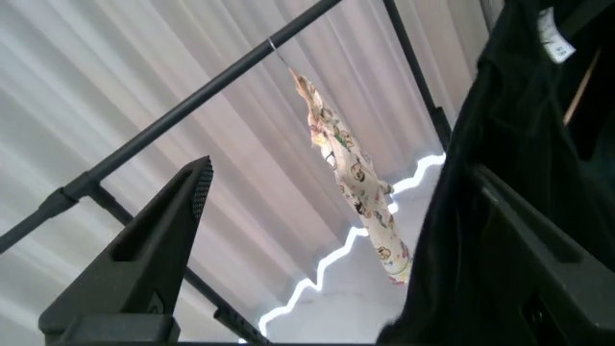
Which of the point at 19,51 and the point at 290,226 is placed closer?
the point at 19,51

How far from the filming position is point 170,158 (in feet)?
3.57

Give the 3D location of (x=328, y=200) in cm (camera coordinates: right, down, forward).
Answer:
(10.4, 11.5, 145.6)

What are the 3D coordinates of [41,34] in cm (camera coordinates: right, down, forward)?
(-73.7, -39.7, 84.9)

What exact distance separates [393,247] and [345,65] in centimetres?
92.3

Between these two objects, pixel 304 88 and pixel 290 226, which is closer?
pixel 304 88

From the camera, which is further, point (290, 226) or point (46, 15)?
point (290, 226)

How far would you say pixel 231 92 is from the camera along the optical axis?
1.11 m

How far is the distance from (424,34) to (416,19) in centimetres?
8.5

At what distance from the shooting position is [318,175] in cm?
139.2

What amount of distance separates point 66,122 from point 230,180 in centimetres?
54.6

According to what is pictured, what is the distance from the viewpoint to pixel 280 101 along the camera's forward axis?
1214 mm

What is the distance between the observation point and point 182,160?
1.10 meters

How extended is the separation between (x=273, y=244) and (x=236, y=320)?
2.258 ft

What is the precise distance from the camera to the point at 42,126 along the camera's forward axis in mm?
909

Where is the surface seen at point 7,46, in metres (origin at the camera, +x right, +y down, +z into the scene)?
(-0.811, -0.352, 0.828)

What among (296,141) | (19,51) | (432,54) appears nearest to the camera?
(19,51)

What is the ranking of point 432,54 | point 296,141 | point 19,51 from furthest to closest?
point 432,54, point 296,141, point 19,51

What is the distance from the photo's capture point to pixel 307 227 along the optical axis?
4.725 feet

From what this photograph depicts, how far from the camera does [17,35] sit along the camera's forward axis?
2.720ft

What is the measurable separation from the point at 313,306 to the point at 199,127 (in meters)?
0.96

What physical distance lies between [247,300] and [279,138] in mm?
739

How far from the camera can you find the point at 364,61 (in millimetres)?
1366
